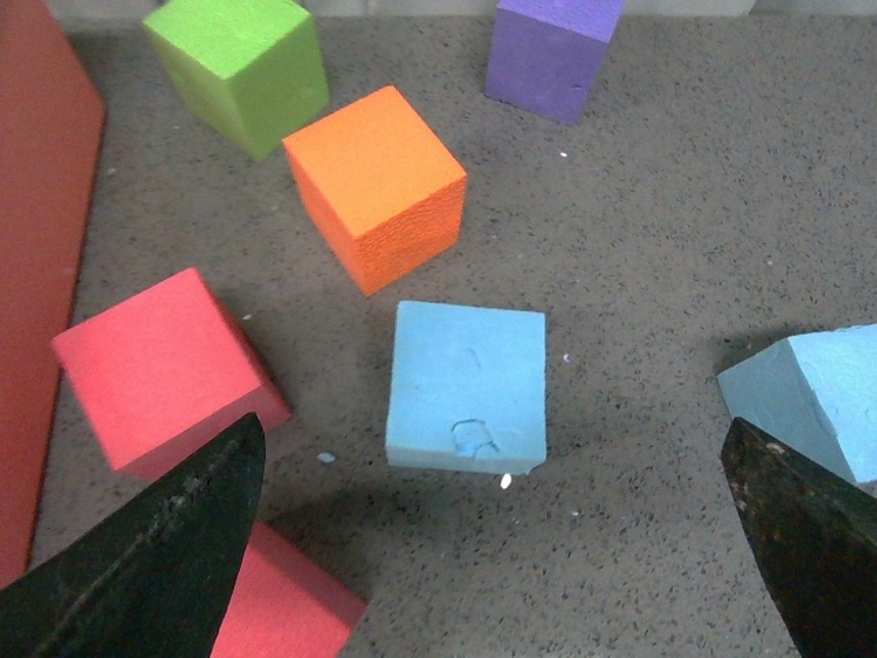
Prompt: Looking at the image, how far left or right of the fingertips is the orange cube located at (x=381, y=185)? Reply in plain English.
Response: Estimate: 3.4cm left.

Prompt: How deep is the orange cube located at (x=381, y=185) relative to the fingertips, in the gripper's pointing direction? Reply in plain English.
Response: I'd say 15.4cm.

